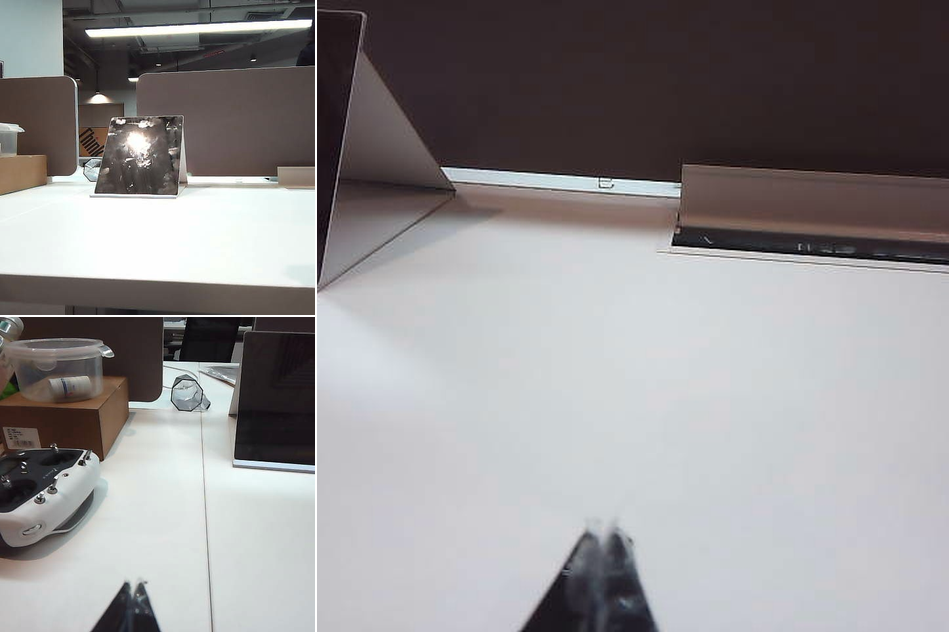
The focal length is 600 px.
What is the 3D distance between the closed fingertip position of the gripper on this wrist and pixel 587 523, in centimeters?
18.9

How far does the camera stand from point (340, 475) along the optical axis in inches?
12.60

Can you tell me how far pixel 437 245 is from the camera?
0.569 m

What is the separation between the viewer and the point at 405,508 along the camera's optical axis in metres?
0.300

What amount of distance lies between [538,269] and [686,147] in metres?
0.232

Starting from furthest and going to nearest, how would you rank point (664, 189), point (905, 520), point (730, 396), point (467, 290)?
1. point (664, 189)
2. point (467, 290)
3. point (730, 396)
4. point (905, 520)

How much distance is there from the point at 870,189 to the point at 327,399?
1.678ft

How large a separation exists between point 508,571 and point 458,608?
2.4 centimetres

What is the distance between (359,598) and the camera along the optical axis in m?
0.259

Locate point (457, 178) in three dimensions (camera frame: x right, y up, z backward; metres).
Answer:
(-0.209, 0.164, -0.724)

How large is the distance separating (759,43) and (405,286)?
0.394 metres

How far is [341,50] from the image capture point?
0.496 m

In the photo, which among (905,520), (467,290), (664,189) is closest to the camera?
(905,520)

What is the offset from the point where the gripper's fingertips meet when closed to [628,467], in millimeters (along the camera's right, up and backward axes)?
(3, -37, -211)

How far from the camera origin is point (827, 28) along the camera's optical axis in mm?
552

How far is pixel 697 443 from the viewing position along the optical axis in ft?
1.111

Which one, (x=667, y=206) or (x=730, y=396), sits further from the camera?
(x=667, y=206)

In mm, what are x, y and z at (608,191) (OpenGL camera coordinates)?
(-28, 145, -699)

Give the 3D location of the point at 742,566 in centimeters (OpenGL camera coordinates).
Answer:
(5.0, -11.3, -27.0)

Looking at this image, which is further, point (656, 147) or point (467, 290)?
point (656, 147)

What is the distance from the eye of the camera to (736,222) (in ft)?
2.030

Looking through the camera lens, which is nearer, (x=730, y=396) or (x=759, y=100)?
(x=730, y=396)

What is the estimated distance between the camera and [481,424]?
353 millimetres

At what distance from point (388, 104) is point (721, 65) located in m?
0.314

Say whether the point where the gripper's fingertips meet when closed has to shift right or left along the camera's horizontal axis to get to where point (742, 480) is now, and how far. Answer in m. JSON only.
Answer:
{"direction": "right", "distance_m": 0.063}

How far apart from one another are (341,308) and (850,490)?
1.259 feet

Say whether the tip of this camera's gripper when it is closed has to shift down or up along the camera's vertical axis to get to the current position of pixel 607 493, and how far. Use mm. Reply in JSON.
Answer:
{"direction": "down", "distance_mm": 46}
